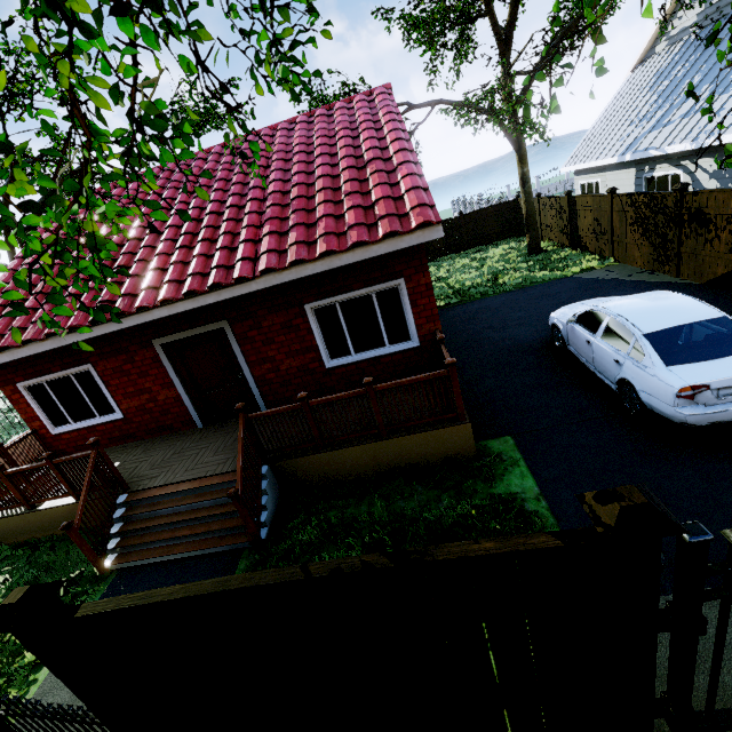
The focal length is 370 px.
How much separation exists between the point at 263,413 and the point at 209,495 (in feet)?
5.87

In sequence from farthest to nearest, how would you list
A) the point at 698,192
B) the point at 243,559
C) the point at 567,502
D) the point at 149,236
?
the point at 698,192 > the point at 149,236 > the point at 243,559 > the point at 567,502

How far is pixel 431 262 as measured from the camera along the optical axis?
2264cm

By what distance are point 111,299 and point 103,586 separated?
16.7 feet

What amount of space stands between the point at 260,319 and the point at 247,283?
42.1 inches

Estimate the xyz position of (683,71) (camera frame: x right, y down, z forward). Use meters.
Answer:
(11.24, -10.43, 12.96)

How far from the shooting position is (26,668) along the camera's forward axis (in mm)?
4883

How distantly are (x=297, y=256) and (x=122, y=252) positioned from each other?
458cm

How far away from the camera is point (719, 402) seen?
4.88 meters

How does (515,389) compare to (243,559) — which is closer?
(243,559)

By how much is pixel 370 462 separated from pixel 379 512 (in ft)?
2.83

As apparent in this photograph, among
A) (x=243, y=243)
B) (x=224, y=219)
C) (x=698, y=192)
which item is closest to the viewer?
(x=243, y=243)

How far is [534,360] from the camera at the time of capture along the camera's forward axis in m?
8.50

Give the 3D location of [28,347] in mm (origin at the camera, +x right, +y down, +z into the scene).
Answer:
(-6684, -373, 7238)

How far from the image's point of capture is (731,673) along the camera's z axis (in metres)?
3.09

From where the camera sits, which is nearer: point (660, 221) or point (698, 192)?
point (698, 192)

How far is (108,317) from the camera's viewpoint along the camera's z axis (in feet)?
22.7

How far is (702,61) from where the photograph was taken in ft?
39.8

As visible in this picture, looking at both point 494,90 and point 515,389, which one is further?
point 494,90

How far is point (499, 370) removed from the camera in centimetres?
858

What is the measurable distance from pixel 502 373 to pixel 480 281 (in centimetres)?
759

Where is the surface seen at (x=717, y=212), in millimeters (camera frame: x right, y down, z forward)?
(8416, -3681, 8758)

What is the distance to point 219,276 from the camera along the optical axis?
6.56 meters
